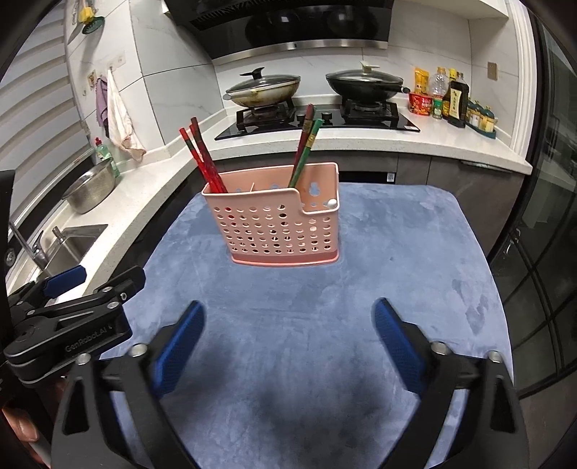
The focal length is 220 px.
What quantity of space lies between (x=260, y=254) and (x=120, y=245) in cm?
34.5

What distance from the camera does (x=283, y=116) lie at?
816mm

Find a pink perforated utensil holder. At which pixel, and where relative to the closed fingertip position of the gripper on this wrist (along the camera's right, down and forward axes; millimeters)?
(277, 224), offset (-17, -62, 174)

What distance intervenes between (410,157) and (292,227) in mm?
548

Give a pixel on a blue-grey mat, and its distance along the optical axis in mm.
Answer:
(288,342), 275 mm

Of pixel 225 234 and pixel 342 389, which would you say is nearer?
pixel 342 389

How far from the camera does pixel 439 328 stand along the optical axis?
0.244m

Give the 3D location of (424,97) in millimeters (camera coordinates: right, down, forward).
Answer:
(616, -662, 723)

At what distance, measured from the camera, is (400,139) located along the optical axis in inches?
22.43

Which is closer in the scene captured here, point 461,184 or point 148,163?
point 461,184

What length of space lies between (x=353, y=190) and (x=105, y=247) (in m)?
0.591

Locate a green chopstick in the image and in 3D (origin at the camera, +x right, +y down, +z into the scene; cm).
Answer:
(307,148), at (2.1, -11.6, 25.8)

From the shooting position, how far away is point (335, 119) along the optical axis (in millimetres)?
725

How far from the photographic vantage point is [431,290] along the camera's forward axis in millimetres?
287

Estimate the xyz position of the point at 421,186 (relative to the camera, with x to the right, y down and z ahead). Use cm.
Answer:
(32.5, -14.0, 47.4)

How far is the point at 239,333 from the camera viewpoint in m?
0.292

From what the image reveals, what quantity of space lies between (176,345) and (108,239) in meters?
0.516

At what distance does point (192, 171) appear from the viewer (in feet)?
2.254

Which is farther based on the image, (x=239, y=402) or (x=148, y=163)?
(x=148, y=163)

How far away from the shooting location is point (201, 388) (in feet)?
0.777
